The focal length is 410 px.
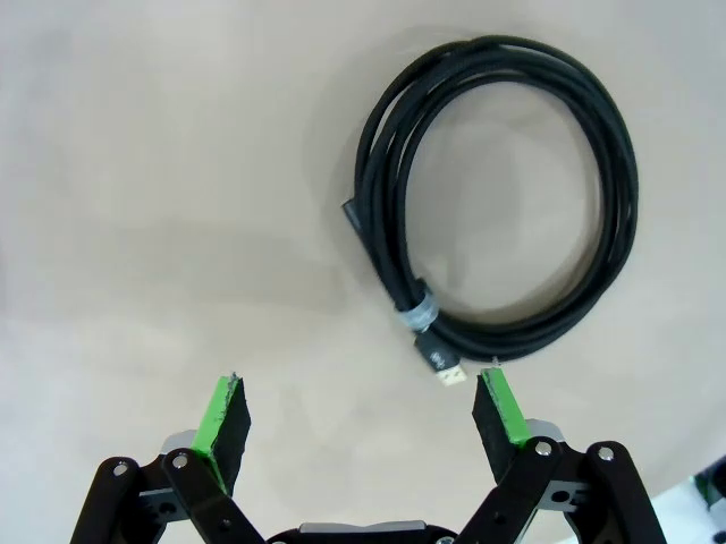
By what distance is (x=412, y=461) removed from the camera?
0.23m

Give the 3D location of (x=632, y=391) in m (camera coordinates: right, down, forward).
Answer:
(0.186, 0.078, 0.233)

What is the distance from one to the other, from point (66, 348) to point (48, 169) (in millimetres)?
99

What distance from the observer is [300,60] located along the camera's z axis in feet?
0.52

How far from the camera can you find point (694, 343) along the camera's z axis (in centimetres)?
22.9

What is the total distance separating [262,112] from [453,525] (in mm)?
285

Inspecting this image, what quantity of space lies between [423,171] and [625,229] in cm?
11.3

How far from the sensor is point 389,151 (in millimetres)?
158

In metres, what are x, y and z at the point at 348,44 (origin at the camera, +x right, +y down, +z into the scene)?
(-0.006, -0.101, 0.159)

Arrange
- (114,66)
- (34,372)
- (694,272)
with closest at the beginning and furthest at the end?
(114,66), (34,372), (694,272)

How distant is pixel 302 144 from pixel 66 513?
33.0cm

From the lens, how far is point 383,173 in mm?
161

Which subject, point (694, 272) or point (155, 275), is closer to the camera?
point (155, 275)

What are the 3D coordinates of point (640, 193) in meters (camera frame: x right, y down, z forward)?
(0.156, -0.048, 0.190)

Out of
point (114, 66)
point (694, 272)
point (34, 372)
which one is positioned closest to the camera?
point (114, 66)

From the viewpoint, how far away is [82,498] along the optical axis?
0.727ft

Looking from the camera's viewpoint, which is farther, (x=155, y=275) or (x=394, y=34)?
(x=155, y=275)

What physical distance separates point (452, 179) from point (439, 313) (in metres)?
0.06

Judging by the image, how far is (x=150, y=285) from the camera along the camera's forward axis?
182mm

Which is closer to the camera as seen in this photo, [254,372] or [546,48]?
[546,48]

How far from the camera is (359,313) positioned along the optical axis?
19.6cm

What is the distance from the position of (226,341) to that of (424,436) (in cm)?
12.3

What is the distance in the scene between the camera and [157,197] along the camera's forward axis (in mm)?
170
